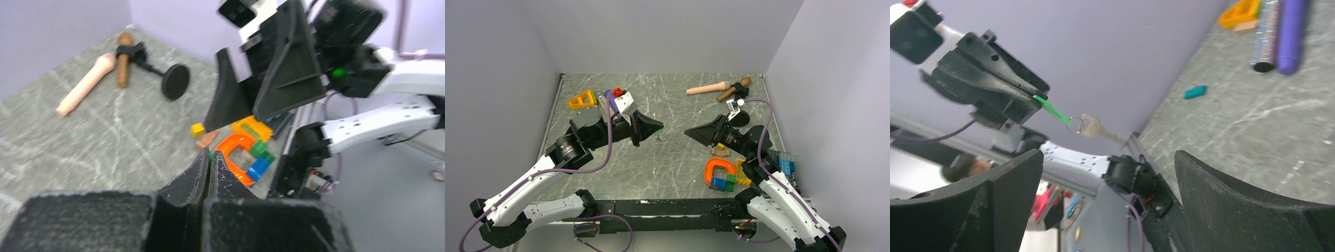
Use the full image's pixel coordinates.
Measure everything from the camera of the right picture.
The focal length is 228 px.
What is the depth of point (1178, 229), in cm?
49.5
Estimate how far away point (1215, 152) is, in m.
0.507
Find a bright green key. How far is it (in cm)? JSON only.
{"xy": [1053, 111], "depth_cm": 21.3}
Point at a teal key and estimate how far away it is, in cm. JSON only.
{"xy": [1196, 92], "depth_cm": 65.2}
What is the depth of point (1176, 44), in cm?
79.8
